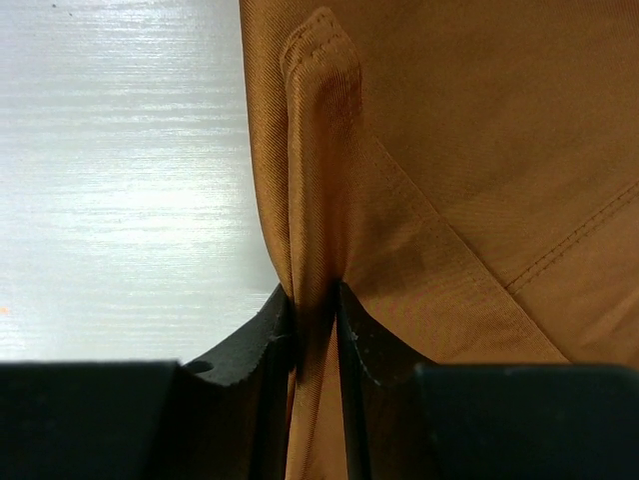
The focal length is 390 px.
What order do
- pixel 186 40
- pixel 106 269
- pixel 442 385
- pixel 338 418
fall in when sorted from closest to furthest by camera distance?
pixel 442 385 → pixel 186 40 → pixel 106 269 → pixel 338 418

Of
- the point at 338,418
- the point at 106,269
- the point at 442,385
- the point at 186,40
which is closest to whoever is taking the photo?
the point at 442,385

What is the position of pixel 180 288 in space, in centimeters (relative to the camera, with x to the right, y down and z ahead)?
(-5.3, 1.8, 14.9)

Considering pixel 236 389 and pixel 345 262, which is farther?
pixel 345 262

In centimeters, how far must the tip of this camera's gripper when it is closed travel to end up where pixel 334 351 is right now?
2.5

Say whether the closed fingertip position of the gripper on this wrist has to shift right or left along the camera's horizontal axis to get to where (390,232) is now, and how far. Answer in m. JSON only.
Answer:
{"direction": "right", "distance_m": 0.029}

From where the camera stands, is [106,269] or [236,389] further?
[106,269]

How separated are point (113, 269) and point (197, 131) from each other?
6.1 cm

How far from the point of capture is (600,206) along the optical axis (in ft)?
0.49

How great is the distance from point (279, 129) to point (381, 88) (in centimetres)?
3.7

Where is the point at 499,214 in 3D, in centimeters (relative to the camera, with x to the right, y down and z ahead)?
(7.0, -1.0, 14.9)

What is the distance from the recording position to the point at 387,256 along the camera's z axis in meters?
0.15

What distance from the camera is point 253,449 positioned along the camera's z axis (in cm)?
6.9

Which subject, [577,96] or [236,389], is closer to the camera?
[236,389]

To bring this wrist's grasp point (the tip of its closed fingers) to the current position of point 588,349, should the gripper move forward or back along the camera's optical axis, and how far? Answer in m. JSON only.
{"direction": "forward", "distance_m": 0.021}

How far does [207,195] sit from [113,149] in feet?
0.11

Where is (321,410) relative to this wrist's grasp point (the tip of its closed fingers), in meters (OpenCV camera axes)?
(0.004, 0.051, 0.015)

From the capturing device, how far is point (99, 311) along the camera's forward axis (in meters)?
0.15

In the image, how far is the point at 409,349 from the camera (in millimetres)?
88

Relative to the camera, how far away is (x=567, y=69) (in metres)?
0.13

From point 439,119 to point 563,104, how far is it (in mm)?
45

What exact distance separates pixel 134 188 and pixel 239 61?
0.185 feet

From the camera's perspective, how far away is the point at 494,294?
0.516 ft

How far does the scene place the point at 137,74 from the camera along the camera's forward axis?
0.12 m

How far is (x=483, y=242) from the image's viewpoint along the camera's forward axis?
0.15 m

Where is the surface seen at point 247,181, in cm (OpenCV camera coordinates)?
(-2.5, -2.1, 13.7)

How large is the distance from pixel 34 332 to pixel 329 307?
11.7 centimetres
